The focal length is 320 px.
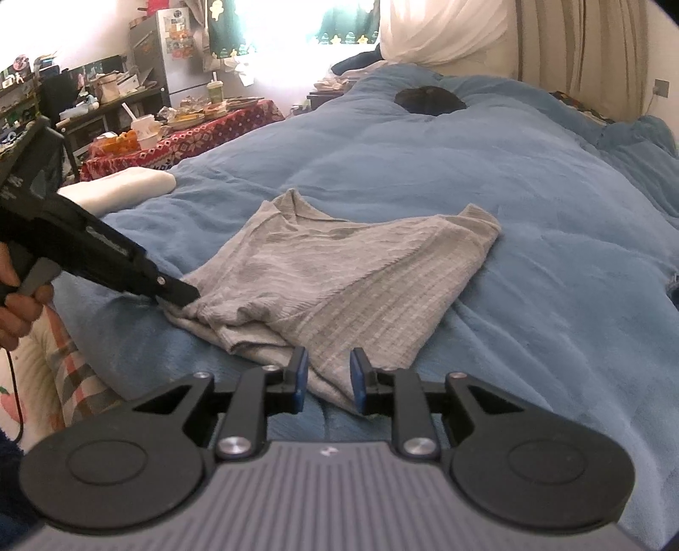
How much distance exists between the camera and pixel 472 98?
1.163m

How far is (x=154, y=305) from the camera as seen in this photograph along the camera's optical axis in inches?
9.91

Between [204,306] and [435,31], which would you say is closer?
[204,306]

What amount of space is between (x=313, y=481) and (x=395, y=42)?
76.37 inches

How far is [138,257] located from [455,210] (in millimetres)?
351

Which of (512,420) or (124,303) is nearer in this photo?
(512,420)

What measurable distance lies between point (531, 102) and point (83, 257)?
68.12 inches

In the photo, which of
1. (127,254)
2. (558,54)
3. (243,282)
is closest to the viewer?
(127,254)

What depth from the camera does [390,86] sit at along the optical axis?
1324 mm

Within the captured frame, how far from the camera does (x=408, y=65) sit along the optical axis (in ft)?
4.668

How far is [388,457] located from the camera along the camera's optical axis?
53mm

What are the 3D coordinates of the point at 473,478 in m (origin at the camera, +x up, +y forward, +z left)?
(-0.035, 0.044, -0.025)

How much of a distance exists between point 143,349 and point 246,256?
5.49 inches

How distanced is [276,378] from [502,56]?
1.917 metres

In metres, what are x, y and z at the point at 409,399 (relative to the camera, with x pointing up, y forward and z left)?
(-0.031, 0.076, -0.019)

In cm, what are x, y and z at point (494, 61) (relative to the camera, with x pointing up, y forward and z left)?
(119.4, 125.0, -87.3)

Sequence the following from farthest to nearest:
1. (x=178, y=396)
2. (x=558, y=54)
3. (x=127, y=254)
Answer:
(x=558, y=54), (x=127, y=254), (x=178, y=396)

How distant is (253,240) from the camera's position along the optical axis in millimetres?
331

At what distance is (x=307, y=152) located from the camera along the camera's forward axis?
0.597 meters

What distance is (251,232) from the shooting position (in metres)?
0.342

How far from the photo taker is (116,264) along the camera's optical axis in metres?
0.190

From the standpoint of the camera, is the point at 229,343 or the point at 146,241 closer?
the point at 229,343

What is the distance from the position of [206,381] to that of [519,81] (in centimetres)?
184.5
